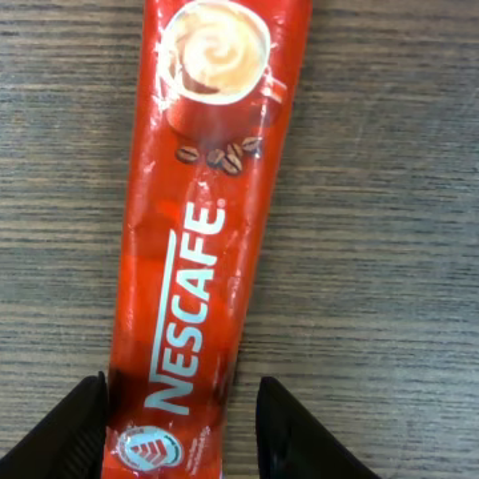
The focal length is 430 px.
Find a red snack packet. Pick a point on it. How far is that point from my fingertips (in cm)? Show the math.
Where the fingertips would meet: pixel (179, 396), depth ≈ 9.5 cm
Red snack packet: pixel (221, 57), depth ≈ 6.9 cm
Ahead = object depth - fingertip depth = 6.9 - 9.5 = -2.6 cm
Right of the fingertips ≈ 0.7 cm
Down from the fingertips ≈ -6.4 cm
Distance = √(ahead² + right² + down²) = √((-2.6)² + 0.7² + (-6.4)²) = 6.9 cm
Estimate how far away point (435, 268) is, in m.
0.094
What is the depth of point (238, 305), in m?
0.083
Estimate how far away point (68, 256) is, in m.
0.096
